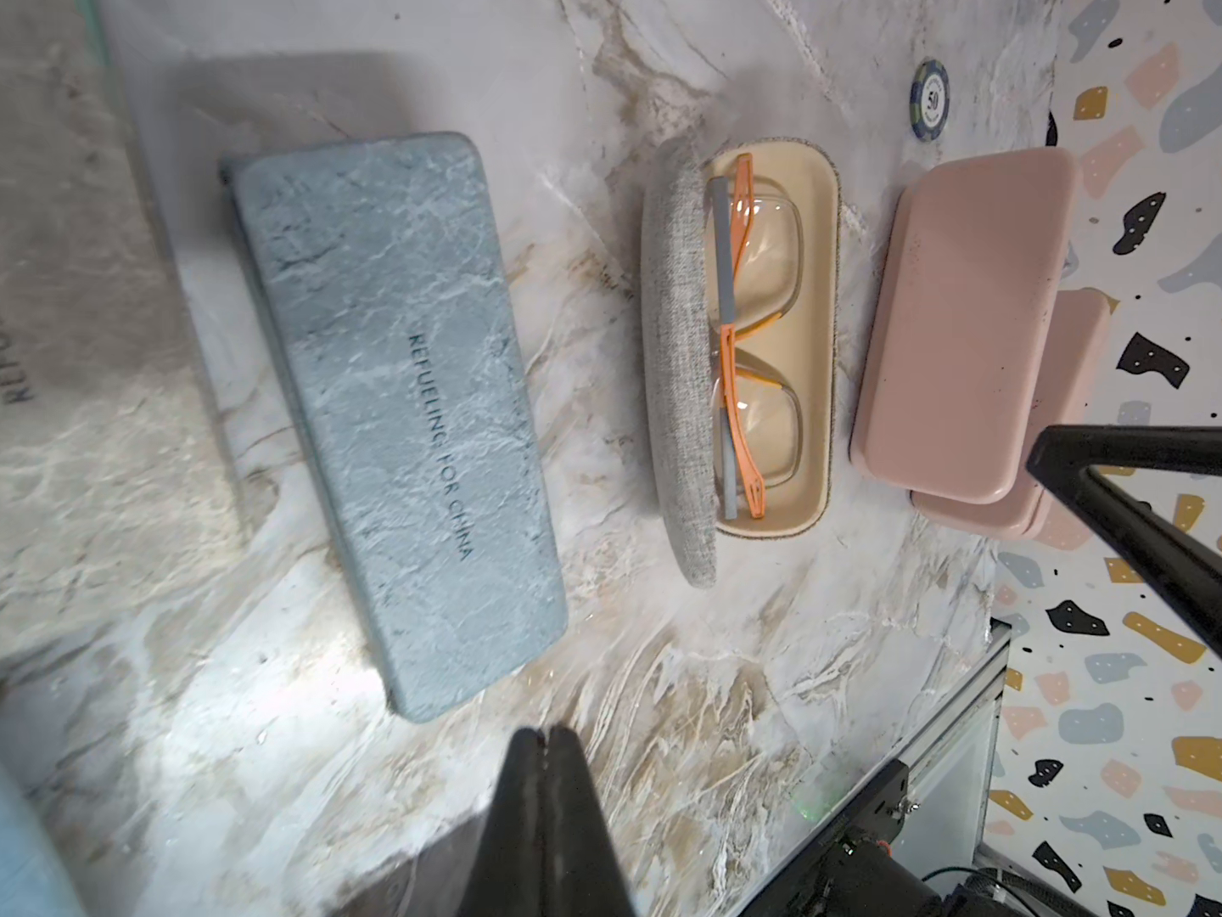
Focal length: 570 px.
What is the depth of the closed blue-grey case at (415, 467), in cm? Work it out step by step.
True size ≈ 15.5 cm
Edges: (347, 142), (465, 701)
Apparent size = sqrt((465 - 347)^2 + (701 - 142)^2) = 571 px
Depth = focal length * true size / apparent size = 570 * 15.5 / 571 = 15.5 cm
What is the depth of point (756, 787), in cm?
35.8
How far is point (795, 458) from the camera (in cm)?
26.5
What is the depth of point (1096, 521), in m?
0.18
